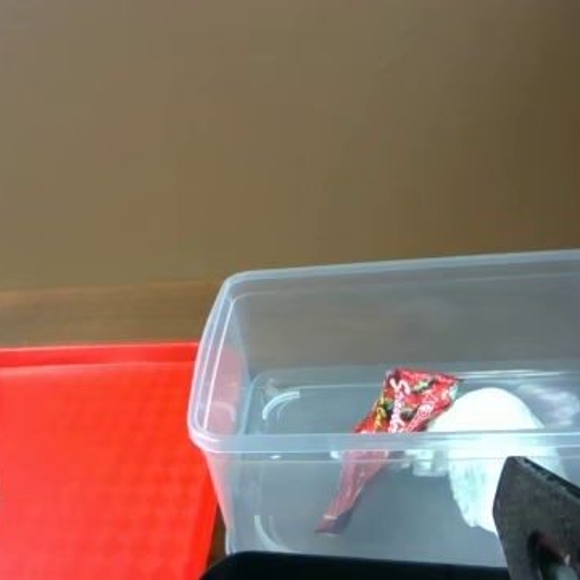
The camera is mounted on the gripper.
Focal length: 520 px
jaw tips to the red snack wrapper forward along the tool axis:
8 in
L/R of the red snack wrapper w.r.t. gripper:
Right
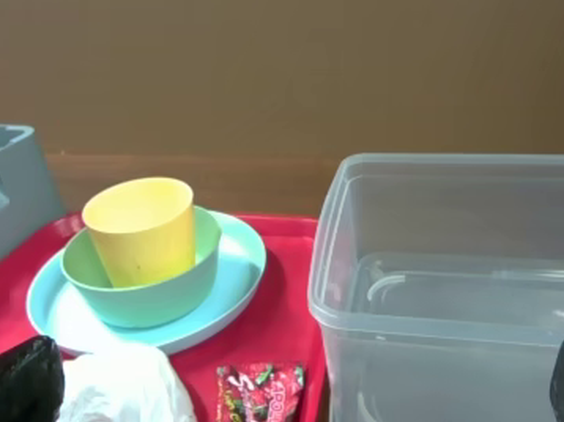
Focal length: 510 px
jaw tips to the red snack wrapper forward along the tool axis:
6 in
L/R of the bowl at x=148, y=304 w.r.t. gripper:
Left
